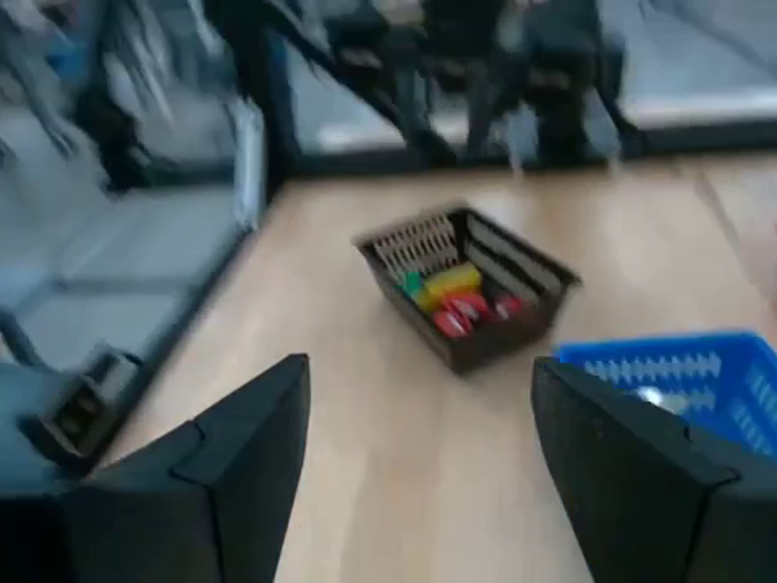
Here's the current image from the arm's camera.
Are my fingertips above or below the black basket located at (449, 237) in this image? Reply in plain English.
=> In the image, the fingertips are below the black basket located at (449, 237).
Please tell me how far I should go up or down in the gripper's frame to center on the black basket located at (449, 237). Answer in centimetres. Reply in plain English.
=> The up/down move of the end effector in its own frame that lines it up with the black basket located at (449, 237) is 6.6 centimetres down.
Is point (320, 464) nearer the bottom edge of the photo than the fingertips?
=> Yes.
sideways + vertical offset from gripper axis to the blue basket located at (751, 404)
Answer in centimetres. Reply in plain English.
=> To line the gripper up with the blue basket located at (751, 404) in its own frame, it should move 19.9 centimetres to the right and 10.6 centimetres down.
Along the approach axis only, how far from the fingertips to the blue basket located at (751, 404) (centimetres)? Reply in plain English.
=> Moving straight along its axis, the tool tip reaches the level of the blue basket located at (751, 404) after 15.5 centimetres.
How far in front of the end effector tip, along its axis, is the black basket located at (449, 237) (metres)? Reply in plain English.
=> Ignoring sideways offset, the black basket located at (449, 237) is ahead of the fingertips along the tool axis by 0.366 metres.
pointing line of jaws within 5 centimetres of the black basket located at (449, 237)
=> No.
